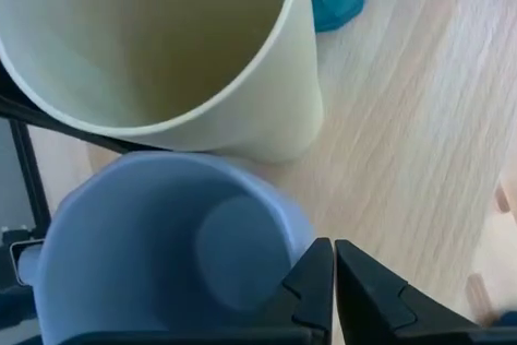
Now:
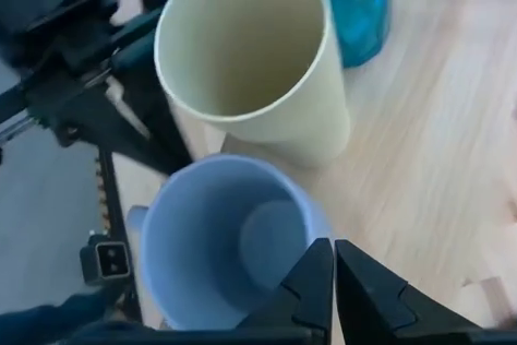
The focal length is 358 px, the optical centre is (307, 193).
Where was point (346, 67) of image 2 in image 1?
[319, 32]
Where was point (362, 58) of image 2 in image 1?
[340, 19]
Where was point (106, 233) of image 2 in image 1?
[26, 225]
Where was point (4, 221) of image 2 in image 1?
out of view
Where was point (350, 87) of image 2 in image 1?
[324, 58]
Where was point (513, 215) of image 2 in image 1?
[497, 205]
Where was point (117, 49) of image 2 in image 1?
out of view
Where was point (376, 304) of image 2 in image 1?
on the gripper
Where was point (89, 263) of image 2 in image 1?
[4, 265]
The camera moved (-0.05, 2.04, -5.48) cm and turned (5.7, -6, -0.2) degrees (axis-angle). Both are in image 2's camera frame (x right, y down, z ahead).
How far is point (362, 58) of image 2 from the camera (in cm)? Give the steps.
Same point in image 1: (340, 19)
Lens distortion: small
Without the rotation = (340, 19) rotated by (-5.7, 6, 0.2) degrees = (377, 59)
Parallax in x = 377 − 362 = 15 px
Pixels from centre = 377 − 307 = 70 px
Depth = (focal length × move right − pixels from centre × move ahead) / parallax = (358 × (-0.05) − 70 × (-5.48)) / 15 = (-17.9 − (-383.6)) / 15 = 365.7 / 15 = 24.4 cm
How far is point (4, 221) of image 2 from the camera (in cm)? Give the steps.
Same point in image 1: out of view, so can't triangulate
Estimated depth ≈ 157.1 cm
